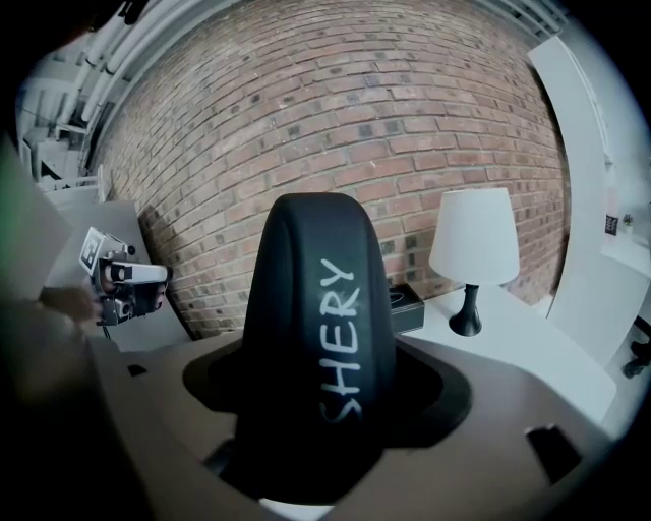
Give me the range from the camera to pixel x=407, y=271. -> 48.0 centimeters
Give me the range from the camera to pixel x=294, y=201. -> 8.8 centimeters
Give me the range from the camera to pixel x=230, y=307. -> 58.8 centimeters
